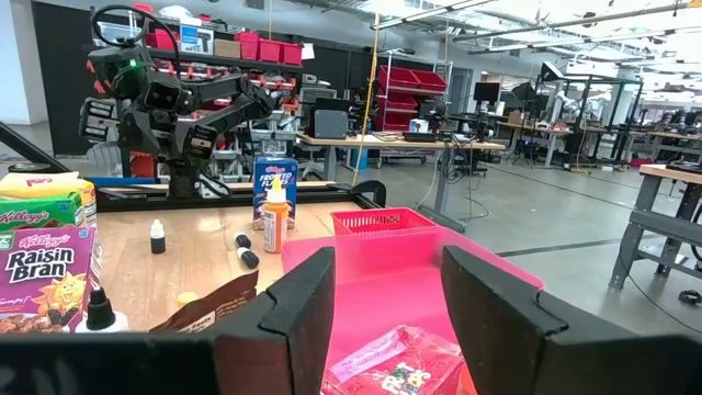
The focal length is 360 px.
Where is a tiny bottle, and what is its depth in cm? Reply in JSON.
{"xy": [276, 201], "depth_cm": 52.5}
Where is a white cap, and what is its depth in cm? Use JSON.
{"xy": [157, 226], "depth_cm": 50.6}
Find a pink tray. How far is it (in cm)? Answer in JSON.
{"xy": [388, 291], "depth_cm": 47.0}
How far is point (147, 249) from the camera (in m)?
0.519
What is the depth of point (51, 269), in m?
0.306
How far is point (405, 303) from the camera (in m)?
0.445
